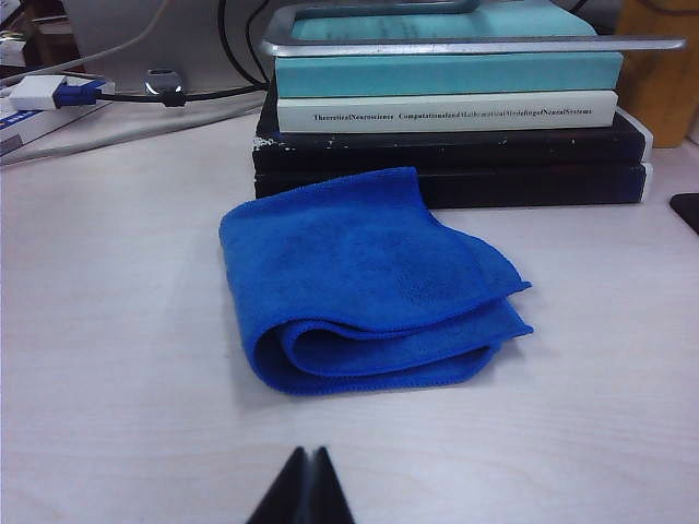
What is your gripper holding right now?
Nothing
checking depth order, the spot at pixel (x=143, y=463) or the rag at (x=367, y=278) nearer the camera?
spot at pixel (x=143, y=463)
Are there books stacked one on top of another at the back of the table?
Yes, there is a stack of books at the back.
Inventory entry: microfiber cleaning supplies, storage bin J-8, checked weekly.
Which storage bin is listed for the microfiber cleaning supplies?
The listed storage bin is J-8.
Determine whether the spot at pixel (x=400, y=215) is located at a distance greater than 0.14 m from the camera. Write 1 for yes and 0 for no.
1
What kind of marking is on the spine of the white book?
Printed dark lettering
